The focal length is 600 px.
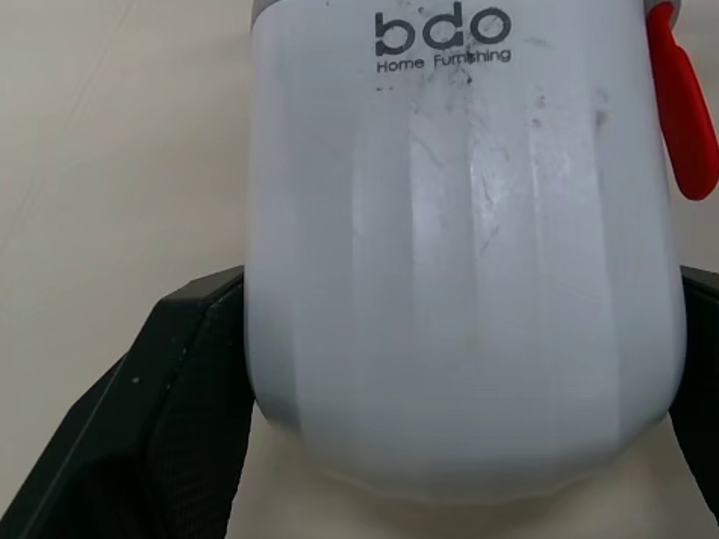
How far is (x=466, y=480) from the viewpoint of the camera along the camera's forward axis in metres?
0.071

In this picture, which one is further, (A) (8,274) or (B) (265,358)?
(A) (8,274)

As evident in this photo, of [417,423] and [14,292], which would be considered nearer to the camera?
[417,423]

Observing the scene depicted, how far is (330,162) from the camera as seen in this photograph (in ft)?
0.266

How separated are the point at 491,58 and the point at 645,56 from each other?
0.077 ft

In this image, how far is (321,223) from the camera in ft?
0.260

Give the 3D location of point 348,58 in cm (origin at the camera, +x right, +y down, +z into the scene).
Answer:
(-0.1, -3.0, 8.4)

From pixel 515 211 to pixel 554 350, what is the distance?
1.8 cm

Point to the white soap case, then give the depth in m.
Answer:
(462,218), 0.074 m

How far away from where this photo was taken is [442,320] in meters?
0.072

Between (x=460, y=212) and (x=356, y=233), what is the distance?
0.014 meters

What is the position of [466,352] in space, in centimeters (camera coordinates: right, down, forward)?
(1.3, 1.0, 7.1)

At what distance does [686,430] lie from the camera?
0.079 m

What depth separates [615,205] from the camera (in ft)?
0.240

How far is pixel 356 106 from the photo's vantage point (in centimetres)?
8.2

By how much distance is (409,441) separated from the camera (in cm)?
7.2
